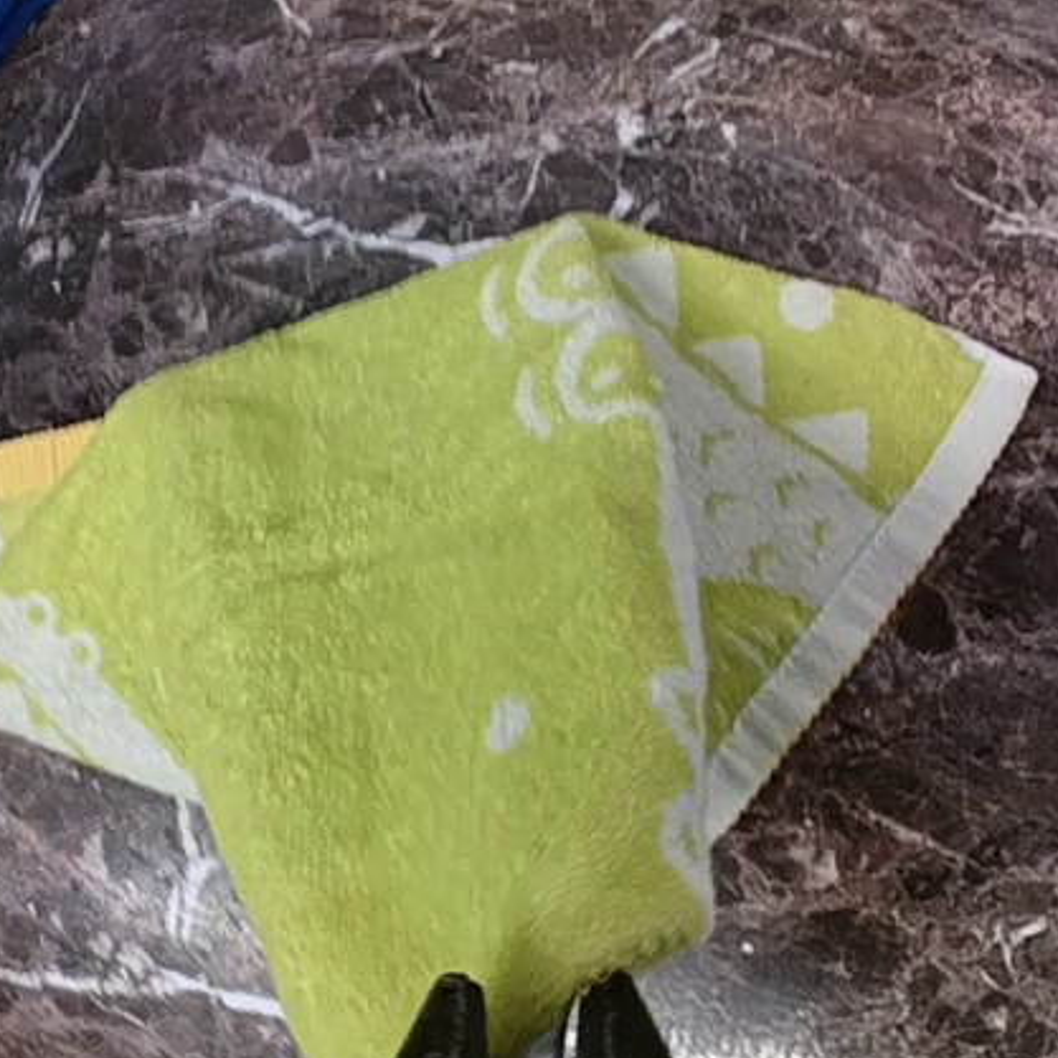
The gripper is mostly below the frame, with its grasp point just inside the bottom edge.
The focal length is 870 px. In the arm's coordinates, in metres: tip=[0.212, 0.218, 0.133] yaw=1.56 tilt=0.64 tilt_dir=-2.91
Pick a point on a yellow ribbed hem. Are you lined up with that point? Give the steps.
Yellow ribbed hem: pixel (24, 465)
Where the gripper would land if lowered straight down: (617, 849)
Error right in the picture ≈ -0.196 m
Error up in the picture ≈ 0.115 m
Picture right, in the arm's axes = (cos(yaw), sin(yaw)) = (cos(1.56), sin(1.56)) = (0.011, 1.000)
Picture up, in the arm's axes = (-sin(yaw), cos(yaw)) = (-1.000, 0.011)
Move = error right × picture right + error up × picture up = -0.196 × (0.011, 1.000) + 0.115 × (-1.000, 0.011) = (-0.117, -0.195) m
Goal = tip + move = (0.212, 0.218) + (-0.117, -0.195) = (0.095, 0.023) m
Length of the move = √((-0.117)² + (-0.195)²) = 0.227 m
Lined up (within 0.02 m)? 0.227 ≥ 0.02, so no
